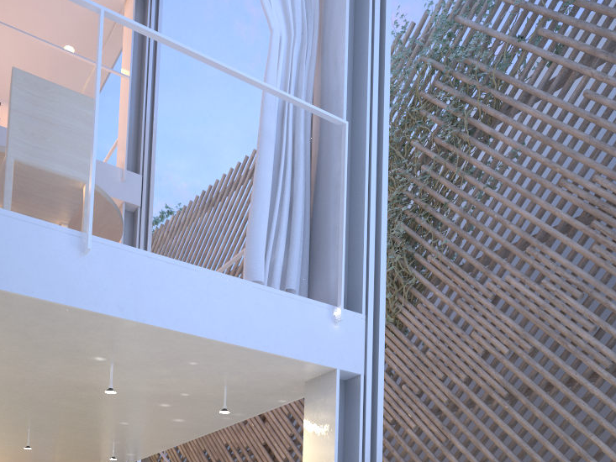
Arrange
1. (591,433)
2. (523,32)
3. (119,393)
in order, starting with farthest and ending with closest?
(523,32)
(591,433)
(119,393)

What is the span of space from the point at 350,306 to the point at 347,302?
2 centimetres

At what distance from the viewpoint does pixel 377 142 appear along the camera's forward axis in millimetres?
2220

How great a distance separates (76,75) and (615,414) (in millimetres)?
3747

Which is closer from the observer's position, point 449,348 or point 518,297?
point 518,297

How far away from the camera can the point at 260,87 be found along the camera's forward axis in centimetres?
198

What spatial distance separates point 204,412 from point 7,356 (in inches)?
27.1

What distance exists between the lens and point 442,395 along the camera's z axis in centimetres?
381

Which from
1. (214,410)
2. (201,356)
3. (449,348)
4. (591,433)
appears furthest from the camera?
(449,348)

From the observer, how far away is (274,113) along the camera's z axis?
2.14 meters

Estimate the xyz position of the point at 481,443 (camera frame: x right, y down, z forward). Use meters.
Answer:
(0.91, 1.02, 3.51)

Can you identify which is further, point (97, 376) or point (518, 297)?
point (518, 297)

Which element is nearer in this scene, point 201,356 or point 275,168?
point 201,356

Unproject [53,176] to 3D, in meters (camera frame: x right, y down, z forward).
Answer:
(-0.59, -0.12, 1.77)

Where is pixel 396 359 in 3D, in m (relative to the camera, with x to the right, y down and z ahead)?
(0.53, 0.71, 4.17)

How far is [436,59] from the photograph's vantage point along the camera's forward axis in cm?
485

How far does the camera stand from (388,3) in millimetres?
2396

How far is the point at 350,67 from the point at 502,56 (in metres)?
2.40

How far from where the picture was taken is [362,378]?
185 centimetres

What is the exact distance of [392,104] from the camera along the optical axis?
5193mm

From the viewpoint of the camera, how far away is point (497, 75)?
436 cm

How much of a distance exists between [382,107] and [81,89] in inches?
129

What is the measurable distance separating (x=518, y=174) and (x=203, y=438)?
123 inches
